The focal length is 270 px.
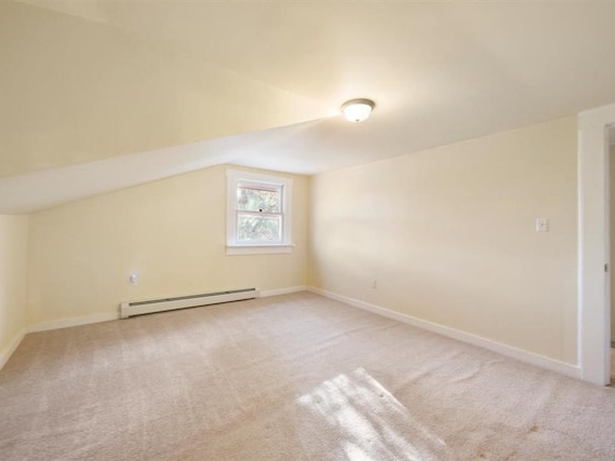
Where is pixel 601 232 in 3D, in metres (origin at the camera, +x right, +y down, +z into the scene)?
(2.17, 0.02, 2.08)

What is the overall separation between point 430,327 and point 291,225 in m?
2.57

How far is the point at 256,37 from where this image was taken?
4.40 feet

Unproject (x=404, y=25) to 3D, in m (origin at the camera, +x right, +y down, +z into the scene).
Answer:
(0.45, -0.95, 1.27)

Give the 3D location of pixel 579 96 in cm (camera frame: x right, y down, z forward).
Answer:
(187, -92, 193)

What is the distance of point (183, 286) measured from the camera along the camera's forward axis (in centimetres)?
361

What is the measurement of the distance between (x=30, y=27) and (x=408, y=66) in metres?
1.85

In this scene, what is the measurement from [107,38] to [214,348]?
2371mm

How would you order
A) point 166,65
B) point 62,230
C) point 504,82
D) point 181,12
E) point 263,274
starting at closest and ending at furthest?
point 181,12
point 166,65
point 504,82
point 62,230
point 263,274

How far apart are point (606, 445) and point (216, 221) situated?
13.0 feet

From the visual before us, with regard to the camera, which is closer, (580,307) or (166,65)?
(166,65)

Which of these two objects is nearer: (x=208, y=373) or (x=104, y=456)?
(x=104, y=456)

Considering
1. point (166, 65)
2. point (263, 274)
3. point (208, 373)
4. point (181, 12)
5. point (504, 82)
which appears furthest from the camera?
point (263, 274)

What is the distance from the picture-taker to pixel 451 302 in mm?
2942

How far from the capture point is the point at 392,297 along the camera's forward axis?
138 inches

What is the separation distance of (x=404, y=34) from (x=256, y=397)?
225 cm

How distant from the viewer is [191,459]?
1.28 m

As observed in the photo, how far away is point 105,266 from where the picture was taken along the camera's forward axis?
122 inches

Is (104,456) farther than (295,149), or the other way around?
(295,149)

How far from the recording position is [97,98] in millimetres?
1309

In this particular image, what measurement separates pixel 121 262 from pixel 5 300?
3.49 ft

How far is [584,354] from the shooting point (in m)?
2.15

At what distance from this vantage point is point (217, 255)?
3896 millimetres
